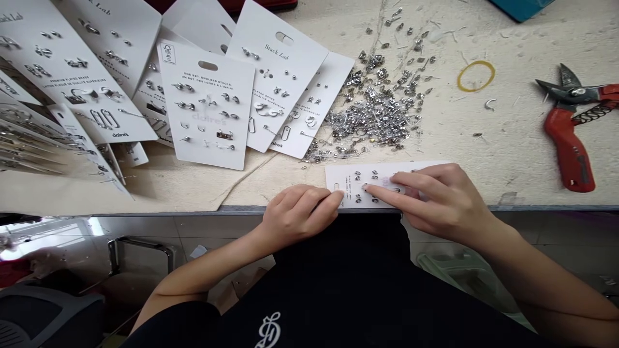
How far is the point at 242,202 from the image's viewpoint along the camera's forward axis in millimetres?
200

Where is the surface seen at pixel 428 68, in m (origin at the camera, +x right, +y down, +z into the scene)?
(0.111, -0.135, 0.147)

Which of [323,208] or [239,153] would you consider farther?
[239,153]

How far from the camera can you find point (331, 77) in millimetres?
145

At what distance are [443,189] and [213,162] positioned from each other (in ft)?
0.75

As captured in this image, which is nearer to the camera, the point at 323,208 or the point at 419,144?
the point at 323,208

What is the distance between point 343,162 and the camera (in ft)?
0.58

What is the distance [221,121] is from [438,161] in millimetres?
234

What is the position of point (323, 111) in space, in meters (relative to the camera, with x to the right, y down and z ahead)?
(0.010, -0.083, 0.154)

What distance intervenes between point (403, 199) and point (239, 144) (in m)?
0.18

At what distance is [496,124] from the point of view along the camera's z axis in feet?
0.51

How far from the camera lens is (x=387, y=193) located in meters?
0.14

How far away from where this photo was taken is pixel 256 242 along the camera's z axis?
19.0 cm

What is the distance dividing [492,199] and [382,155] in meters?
0.14

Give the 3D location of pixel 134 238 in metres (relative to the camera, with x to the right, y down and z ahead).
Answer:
(-1.469, 0.709, 1.247)

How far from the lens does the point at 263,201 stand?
0.646ft

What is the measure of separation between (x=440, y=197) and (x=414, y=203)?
2.0 cm

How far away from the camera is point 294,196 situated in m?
0.15

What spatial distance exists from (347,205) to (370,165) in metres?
0.07

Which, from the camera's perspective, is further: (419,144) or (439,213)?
(419,144)

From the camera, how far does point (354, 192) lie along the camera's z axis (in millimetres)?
185
